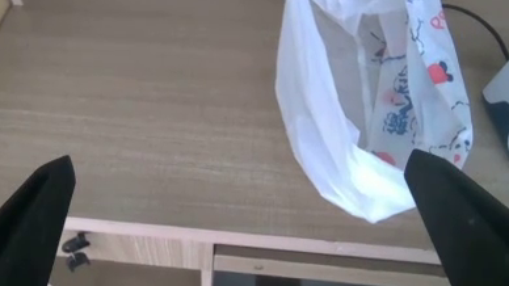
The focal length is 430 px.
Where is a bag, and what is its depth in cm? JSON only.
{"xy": [371, 74], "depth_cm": 54.1}
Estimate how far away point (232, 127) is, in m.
0.501
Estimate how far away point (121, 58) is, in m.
0.562
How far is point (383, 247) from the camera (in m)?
0.424
